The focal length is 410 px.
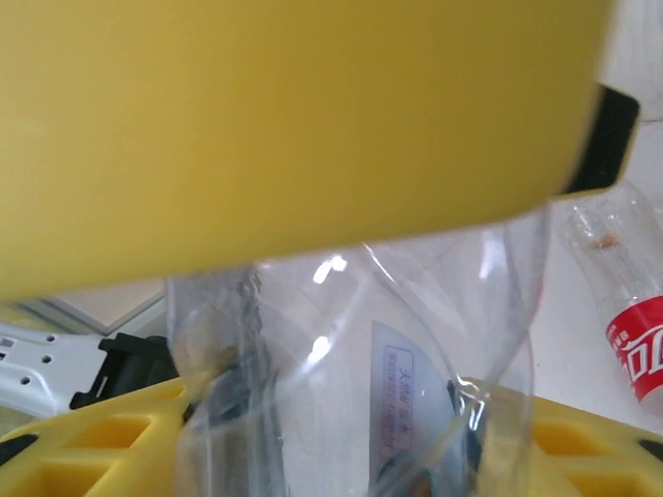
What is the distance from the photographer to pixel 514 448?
6.6 cm

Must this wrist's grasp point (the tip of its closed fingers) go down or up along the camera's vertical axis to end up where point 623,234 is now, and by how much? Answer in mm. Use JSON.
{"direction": "up", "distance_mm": 45}

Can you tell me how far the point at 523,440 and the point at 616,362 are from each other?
26.5cm

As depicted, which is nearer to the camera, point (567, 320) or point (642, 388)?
point (642, 388)

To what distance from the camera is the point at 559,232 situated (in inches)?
13.87

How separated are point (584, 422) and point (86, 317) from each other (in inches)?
28.08

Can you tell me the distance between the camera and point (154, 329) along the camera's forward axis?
61.9 centimetres

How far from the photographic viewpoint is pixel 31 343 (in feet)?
0.994

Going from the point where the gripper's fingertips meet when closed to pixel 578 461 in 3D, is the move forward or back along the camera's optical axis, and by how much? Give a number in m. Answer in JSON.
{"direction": "back", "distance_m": 0.036}

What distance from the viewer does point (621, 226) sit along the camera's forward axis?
326 millimetres

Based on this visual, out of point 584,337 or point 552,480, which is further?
point 584,337

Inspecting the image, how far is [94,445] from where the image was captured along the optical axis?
0.069m

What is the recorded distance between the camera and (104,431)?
7.1 cm

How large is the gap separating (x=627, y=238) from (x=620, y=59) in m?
0.154

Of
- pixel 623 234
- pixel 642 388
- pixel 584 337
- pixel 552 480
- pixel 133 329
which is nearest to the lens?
pixel 552 480

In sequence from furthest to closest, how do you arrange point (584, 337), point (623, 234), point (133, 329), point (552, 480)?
point (133, 329) → point (623, 234) → point (584, 337) → point (552, 480)

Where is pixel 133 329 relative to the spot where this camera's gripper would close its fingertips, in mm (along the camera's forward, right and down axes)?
(552, -315, 96)

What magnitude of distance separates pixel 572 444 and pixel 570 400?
240 millimetres

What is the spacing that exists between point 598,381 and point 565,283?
0.082 m

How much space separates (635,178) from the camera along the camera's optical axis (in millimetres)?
345

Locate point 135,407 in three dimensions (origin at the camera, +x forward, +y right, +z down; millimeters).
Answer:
(73, -35, 29)

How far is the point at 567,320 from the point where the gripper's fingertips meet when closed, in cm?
27.5

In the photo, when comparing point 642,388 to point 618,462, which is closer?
point 618,462

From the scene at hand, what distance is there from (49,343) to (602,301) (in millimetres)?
418

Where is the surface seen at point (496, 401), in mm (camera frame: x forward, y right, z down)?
(79, 33, 30)

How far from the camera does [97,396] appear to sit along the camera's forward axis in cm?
30.7

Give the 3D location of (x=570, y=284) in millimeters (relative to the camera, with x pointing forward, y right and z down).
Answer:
(319, 190, 28)
